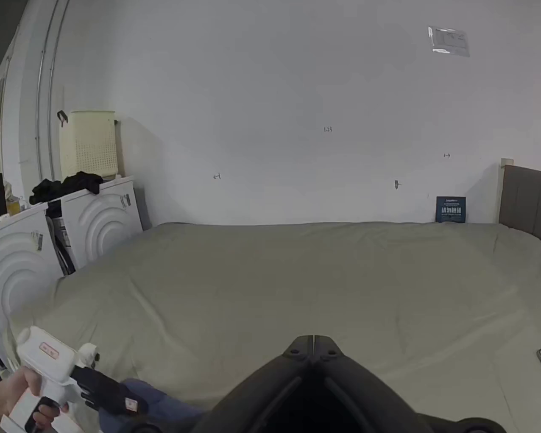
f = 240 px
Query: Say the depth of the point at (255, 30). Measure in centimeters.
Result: Approximately 107.9 cm
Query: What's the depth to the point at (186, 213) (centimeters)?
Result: Approximately 149.6 cm
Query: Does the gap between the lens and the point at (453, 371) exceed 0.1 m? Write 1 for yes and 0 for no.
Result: 1
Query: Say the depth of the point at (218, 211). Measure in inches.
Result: Approximately 55.7 in
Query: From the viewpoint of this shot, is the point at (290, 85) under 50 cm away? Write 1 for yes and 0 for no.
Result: 0
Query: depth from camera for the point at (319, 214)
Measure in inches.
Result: Approximately 48.3 in
